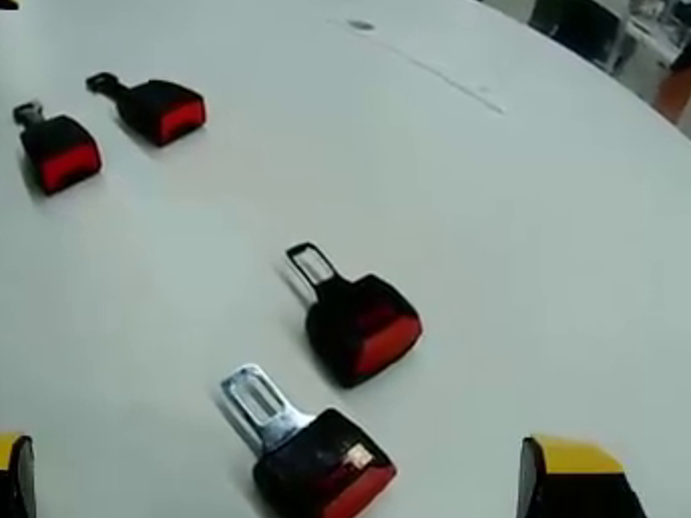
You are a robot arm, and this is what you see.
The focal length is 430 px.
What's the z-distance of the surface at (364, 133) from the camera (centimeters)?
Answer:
39.9 centimeters
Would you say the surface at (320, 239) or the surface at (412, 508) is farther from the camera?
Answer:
the surface at (320, 239)
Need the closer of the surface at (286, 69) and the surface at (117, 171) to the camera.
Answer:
the surface at (117, 171)
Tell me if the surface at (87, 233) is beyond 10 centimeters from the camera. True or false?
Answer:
true
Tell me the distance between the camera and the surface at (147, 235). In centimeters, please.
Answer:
25.5 centimeters
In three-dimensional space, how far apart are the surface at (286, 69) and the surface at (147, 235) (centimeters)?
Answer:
30.6 centimeters
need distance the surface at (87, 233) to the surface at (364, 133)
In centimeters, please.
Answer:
26.6 centimeters
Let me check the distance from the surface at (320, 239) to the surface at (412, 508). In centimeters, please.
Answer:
17.9 centimeters
